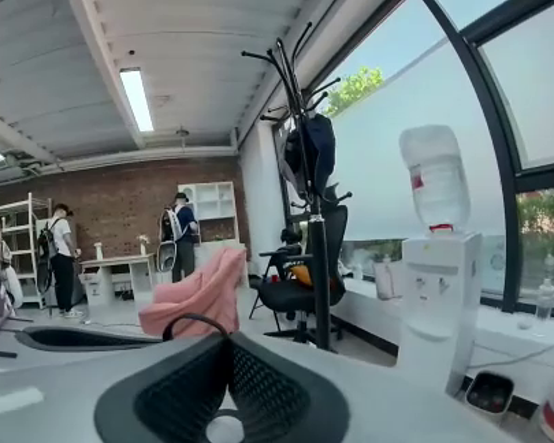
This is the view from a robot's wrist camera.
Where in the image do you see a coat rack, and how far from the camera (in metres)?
column 315, row 207, 0.7 m
